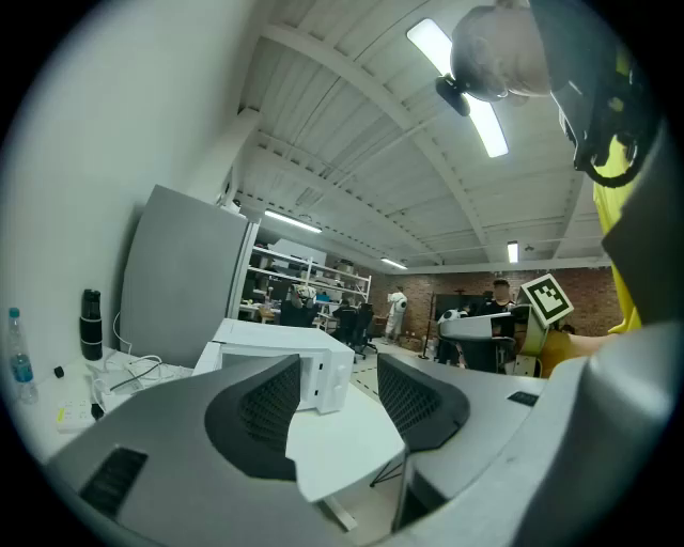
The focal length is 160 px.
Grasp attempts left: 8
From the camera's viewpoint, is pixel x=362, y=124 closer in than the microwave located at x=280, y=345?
no
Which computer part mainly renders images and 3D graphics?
The graphics card, or GPU.
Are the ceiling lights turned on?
Yes, they are on.
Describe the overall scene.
This is a wide fisheye view of an indoor workspace with a white ceiling, long bright lights and a brick wall at the back. Grey gripper jaws fill the foreground in front of a white boxy appliance, with a bottle and cables on a white surface at the left. A person leans in close at the upper right, and shelves, chairs and other people are in the background.
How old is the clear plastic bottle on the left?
I can't tell the bottle's age from the photo.
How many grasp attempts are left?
8 grasp attempts
